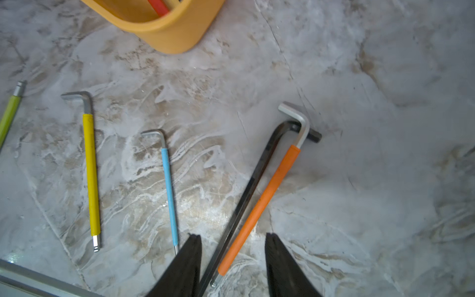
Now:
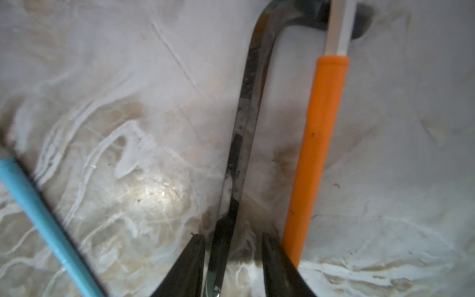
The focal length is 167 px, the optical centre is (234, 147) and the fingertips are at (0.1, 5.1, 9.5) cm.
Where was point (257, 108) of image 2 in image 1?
[269, 155]
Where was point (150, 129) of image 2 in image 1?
[224, 150]
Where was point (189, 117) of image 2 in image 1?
[242, 149]
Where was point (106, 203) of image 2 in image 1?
[195, 177]
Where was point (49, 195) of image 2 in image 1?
[173, 167]
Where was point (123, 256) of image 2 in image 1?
[192, 207]
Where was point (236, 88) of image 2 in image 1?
[265, 143]
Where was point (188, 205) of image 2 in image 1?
[230, 189]
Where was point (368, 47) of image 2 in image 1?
[324, 139]
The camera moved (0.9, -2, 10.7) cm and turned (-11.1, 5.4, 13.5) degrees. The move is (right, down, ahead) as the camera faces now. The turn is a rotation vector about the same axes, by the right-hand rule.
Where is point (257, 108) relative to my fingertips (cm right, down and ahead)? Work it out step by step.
Match in image 1: (269, 155)
Lens distortion: small
Corrected for the turn = (269, 155) rotated by (11.1, -5.4, -13.5) degrees = (250, 116)
Parallax in y = 116 − 108 = 8 px, too small to triangulate
Depth by eye ≈ 8.2 cm
Right of the camera = (x − centre x) × depth ÷ focal length = (257 − 234) × 8.2 ÷ 167 = 1.1 cm
Down from the camera = (y − centre y) × depth ÷ focal length = (108 − 147) × 8.2 ÷ 167 = -1.9 cm
From the fingertips = (right, down, depth) − fingertips = (1.1, -1.9, 8.2) − (0.1, 5.1, 9.5) = (1.0, -7.0, -1.3) cm
Between the fingers? no
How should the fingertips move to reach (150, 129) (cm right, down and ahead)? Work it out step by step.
Match in image 1: (224, 150)
Lens distortion: small
Corrected for the turn = (224, 150) rotated by (11.1, -5.4, -13.5) degrees = (205, 122)
Parallax in x = 205 − 150 = 55 px
Pixels from centre = 205 − 234 = -29 px
Depth = (focal length × move right − pixels from centre × move ahead) ÷ parallax = (167 × 0.9 − (-29) × 10.7) ÷ 55 = (150.3 − (-310.3)) ÷ 55 = 460.6 ÷ 55 = 8.4 cm
Right of the camera = (x − centre x) × depth ÷ focal length = (150 − 234) × 8.4 ÷ 167 = -4.2 cm
Down from the camera = (y − centre y) × depth ÷ focal length = (129 − 147) × 8.4 ÷ 167 = -0.9 cm
From the fingertips = (right, down, depth) − fingertips = (-4.2, -0.9, 8.4) − (0.1, 5.1, 9.5) = (-4.3, -6.0, -1.1) cm
Between the fingers? no
